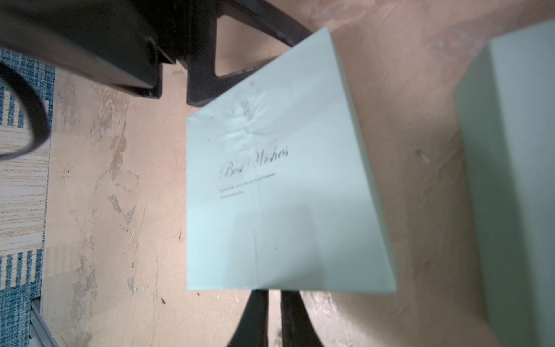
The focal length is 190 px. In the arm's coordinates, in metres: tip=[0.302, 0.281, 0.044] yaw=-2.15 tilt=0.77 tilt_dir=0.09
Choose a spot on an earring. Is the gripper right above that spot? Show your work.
Earring: at (422, 156)
Spot straight below the gripper: (299, 265)
Error right in the image ≈ 0.064 m
Error up in the image ≈ 0.057 m
Image right, in the arm's axes = (cos(yaw), sin(yaw)) = (cos(-2.15), sin(-2.15)) = (-0.547, -0.837)
Image up, in the arm's axes = (-sin(yaw), cos(yaw)) = (0.837, -0.547)
Move = error right * image right + error up * image up = 0.064 * (-0.547, -0.837) + 0.057 * (0.837, -0.547) = (0.013, -0.085) m
Target = tip + move = (0.302, 0.281) + (0.013, -0.085) = (0.315, 0.196) m
Distance to move = sqrt(0.013^2 + (-0.085)^2) = 0.086 m
Lined up (within 0.02 m)? 0.086 >= 0.02, so no
